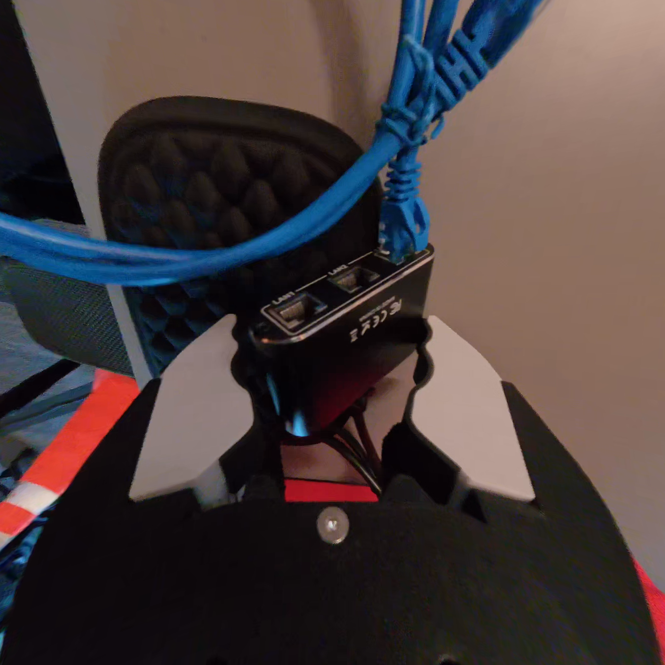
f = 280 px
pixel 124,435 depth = 7 centimeters
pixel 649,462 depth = 18 centimeters
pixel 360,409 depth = 17 centimeters
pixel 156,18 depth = 10 centimeters
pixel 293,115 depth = 10 centimeters
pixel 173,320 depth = 14 centimeters
